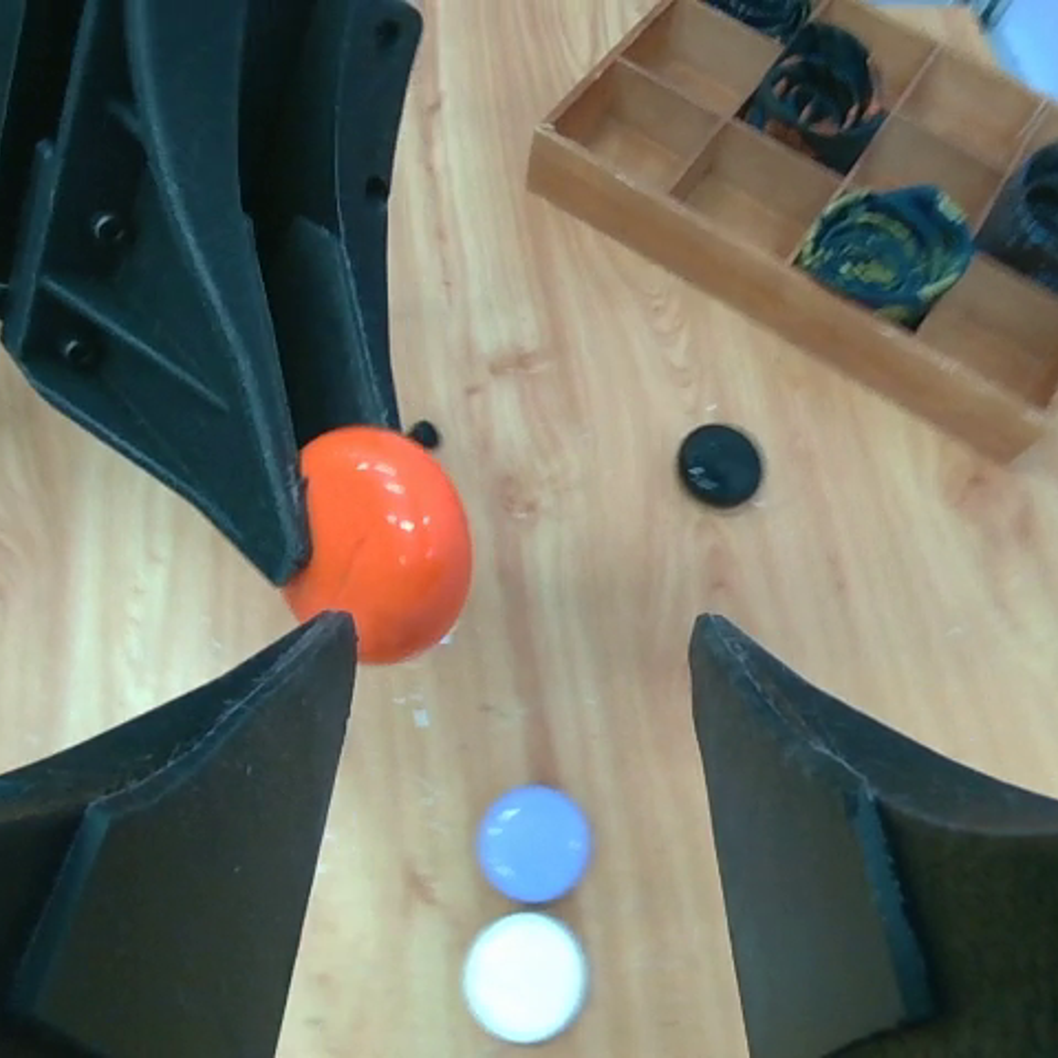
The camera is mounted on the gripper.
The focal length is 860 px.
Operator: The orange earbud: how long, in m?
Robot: 0.046
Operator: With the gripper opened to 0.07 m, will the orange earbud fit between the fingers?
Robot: yes
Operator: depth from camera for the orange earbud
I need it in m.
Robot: 0.162
